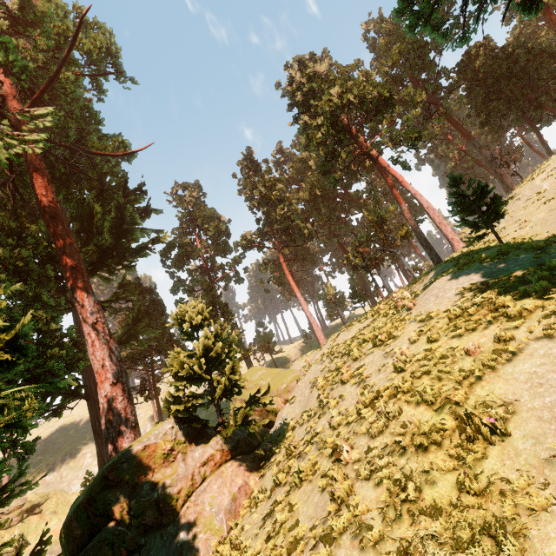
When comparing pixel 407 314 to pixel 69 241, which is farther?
pixel 69 241

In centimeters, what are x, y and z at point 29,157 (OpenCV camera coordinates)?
(-1584, -768, 1775)

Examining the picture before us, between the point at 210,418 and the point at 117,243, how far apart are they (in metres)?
28.4

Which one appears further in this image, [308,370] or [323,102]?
[323,102]

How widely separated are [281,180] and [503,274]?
33549mm

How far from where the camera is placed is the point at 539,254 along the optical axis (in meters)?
9.35

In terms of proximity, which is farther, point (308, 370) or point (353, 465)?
point (308, 370)

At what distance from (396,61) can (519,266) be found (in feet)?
147

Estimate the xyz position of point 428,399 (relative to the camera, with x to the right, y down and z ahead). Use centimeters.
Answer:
(340, 273, 627)

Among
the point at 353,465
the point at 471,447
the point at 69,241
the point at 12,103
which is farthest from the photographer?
the point at 12,103

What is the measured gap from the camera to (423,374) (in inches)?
289

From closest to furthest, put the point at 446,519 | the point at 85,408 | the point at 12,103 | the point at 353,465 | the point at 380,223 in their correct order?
the point at 446,519 → the point at 353,465 → the point at 12,103 → the point at 380,223 → the point at 85,408

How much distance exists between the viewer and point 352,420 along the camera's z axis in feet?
26.9

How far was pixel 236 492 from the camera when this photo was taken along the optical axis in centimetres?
1032

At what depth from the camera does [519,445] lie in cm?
448

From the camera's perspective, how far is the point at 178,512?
32.6 ft

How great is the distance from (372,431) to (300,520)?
2.66 metres

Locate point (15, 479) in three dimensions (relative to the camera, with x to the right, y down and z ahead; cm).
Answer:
(-1388, 1067, 1468)

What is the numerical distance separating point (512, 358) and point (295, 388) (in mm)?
12870

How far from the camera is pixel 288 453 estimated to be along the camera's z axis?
9930mm

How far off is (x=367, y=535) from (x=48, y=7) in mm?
32309

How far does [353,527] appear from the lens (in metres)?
5.01

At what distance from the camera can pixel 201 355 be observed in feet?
40.3
